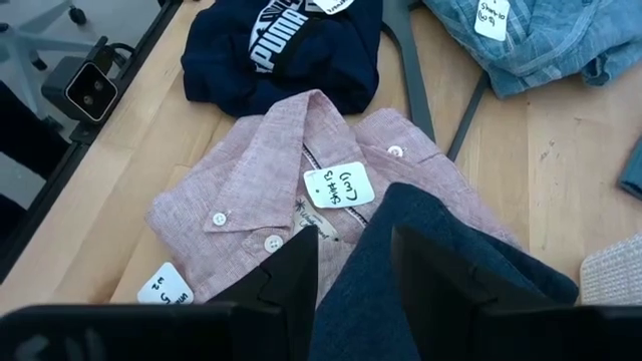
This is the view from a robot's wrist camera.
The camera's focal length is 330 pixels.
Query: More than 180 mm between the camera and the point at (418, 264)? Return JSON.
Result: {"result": false}
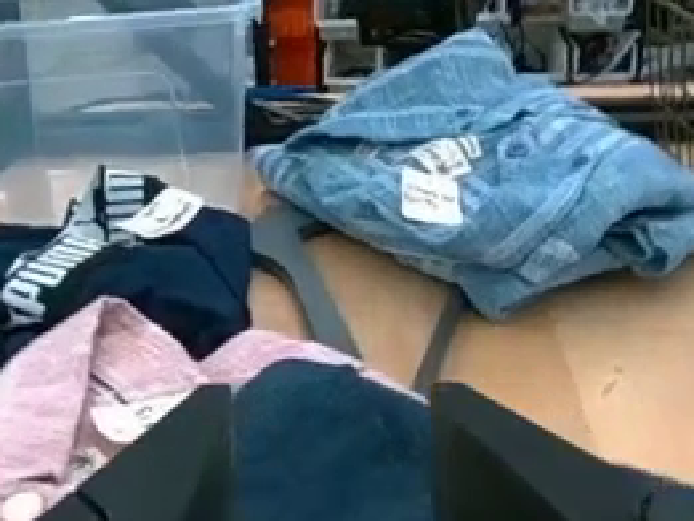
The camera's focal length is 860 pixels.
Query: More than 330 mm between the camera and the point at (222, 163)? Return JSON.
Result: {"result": true}
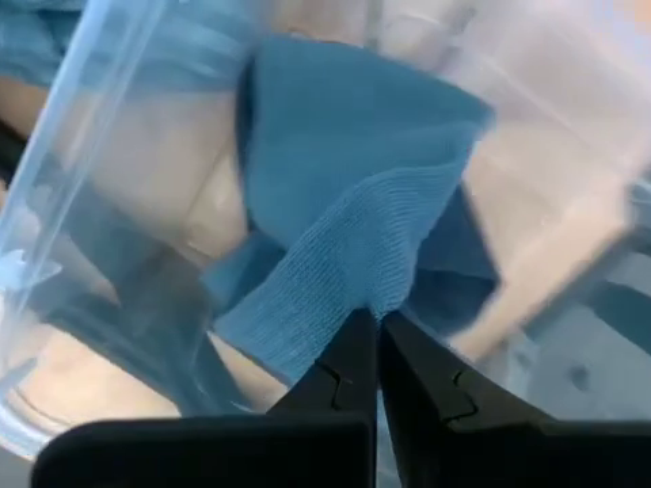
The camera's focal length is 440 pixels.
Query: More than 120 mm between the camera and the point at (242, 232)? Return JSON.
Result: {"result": true}
